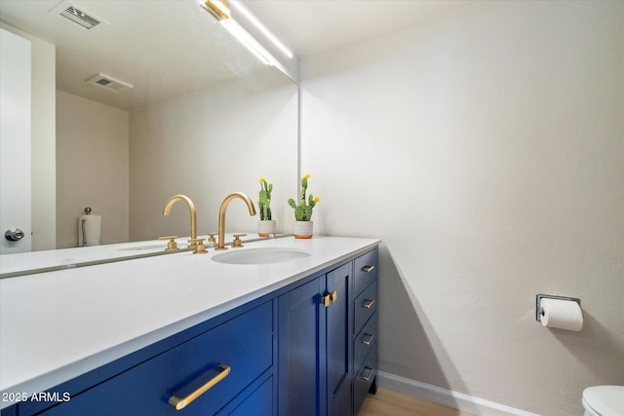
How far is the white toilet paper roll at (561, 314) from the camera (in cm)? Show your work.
Edge pixels: (540, 315), (583, 315)
Actual size ≈ 18.5 cm
Size in the image = 583 − 540 = 43 px
Focal length ≈ 270 px
Distance = focal length × actual size ÷ size in the image = 270 × 18.5 ÷ 43 = 116.2 cm
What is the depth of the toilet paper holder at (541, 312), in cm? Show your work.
Edge pixels: (534, 302), (580, 304)
Actual size ≈ 21.8 cm
Size in the image = √((580 − 534)² + (304 − 302)²) = 46 px
Distance = focal length × actual size ÷ size in the image = 270 × 21.8 ÷ 46 = 128.0 cm
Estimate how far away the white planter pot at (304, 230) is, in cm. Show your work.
Edge pixels: (293, 229), (313, 229)
Actual size ≈ 12.5 cm
Size in the image = 313 − 293 = 20 px
Distance = focal length × actual size ÷ size in the image = 270 × 12.5 ÷ 20 = 168.8 cm
